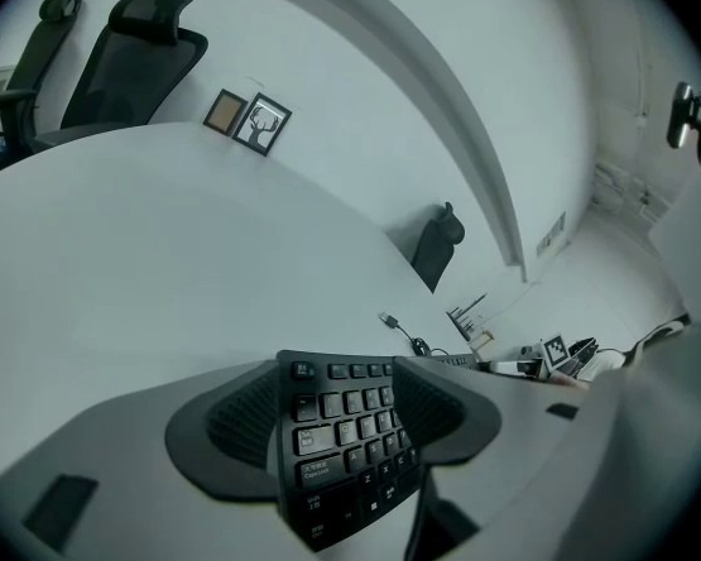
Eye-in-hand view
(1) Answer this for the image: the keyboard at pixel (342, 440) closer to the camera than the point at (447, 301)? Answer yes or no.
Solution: Yes.
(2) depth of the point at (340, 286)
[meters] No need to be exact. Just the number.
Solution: 0.29
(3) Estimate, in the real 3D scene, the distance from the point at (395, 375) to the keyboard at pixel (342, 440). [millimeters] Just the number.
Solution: 58
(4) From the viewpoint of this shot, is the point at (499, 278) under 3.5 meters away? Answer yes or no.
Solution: Yes.
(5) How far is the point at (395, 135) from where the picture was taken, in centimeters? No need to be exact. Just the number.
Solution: 70
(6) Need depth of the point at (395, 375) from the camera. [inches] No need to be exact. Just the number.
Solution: 4
